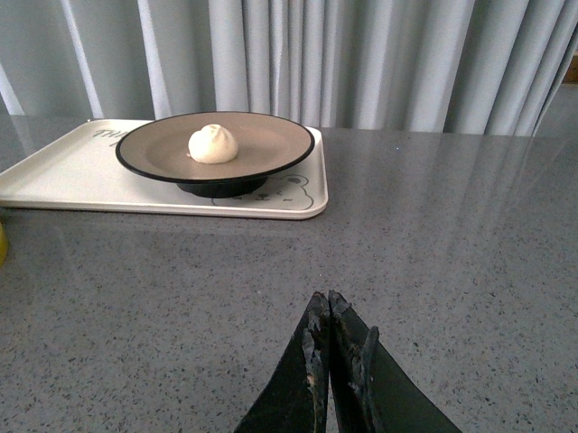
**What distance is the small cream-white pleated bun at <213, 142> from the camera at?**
0.418 metres.

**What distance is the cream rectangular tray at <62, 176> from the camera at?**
0.456 metres.

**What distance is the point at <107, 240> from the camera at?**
0.345 metres.

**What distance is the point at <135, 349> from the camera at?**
0.239 metres.

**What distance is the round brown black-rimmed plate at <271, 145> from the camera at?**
0.475 metres.

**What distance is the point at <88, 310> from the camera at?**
0.267 metres.

